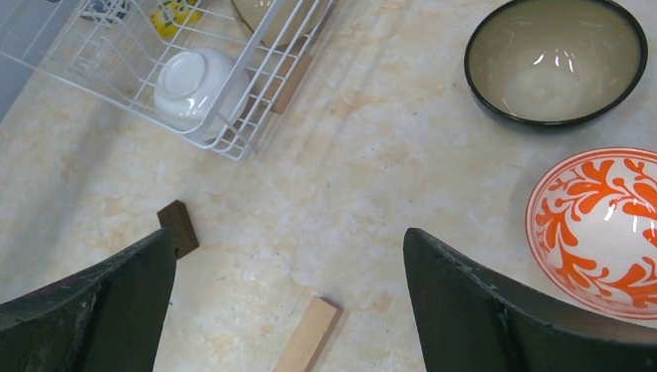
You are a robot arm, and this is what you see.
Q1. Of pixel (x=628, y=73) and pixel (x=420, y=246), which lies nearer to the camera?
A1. Pixel (x=420, y=246)

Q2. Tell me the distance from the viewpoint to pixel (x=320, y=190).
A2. About 0.435 m

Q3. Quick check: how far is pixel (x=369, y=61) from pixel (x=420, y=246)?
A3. About 0.372 m

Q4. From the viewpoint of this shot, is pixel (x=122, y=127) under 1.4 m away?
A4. Yes

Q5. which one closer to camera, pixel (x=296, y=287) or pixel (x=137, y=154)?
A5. Pixel (x=296, y=287)

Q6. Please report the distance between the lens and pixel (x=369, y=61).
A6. About 0.471 m

